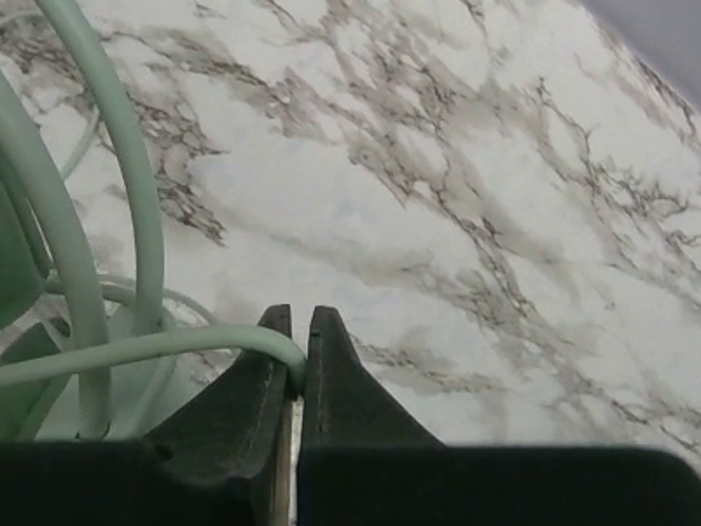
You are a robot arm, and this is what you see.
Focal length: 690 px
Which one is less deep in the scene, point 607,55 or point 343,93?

point 343,93

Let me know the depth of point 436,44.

475 millimeters

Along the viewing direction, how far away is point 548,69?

501 millimeters

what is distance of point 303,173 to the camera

431 millimeters

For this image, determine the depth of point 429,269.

448 millimeters

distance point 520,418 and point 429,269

111 millimeters

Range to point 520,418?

452 millimeters

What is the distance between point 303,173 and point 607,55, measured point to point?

265 millimeters

